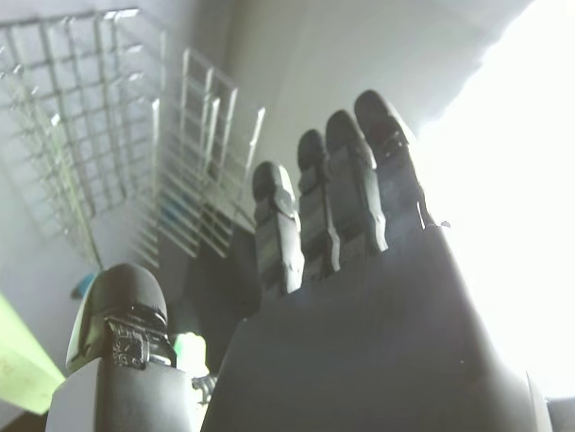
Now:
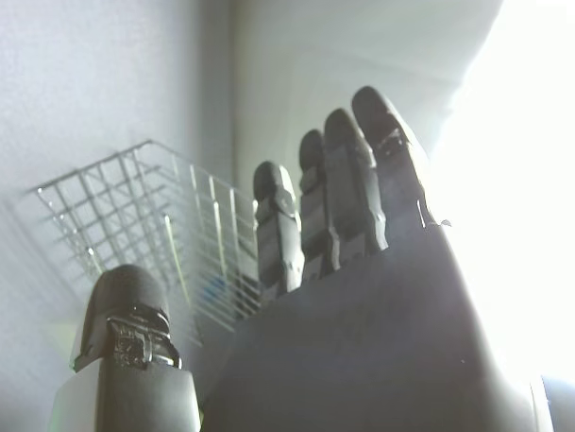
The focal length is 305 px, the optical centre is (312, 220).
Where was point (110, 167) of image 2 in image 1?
[82, 28]
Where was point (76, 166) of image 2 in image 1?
[38, 13]
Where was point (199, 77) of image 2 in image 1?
out of view
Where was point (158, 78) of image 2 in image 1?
out of view
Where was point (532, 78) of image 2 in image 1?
[565, 53]
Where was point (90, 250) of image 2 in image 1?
[40, 132]
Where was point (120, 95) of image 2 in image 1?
out of view
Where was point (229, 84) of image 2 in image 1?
out of view
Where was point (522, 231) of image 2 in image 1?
[499, 205]
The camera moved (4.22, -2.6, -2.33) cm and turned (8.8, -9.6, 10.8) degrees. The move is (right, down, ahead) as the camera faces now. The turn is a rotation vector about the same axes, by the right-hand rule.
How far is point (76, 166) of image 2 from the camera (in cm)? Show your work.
In image 1: (38, 13)
Lens distortion: too large to triangulate
Depth ≈ 27.8 cm
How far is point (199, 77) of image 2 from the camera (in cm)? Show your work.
In image 1: out of view, so can't triangulate
Depth ≈ 34.1 cm
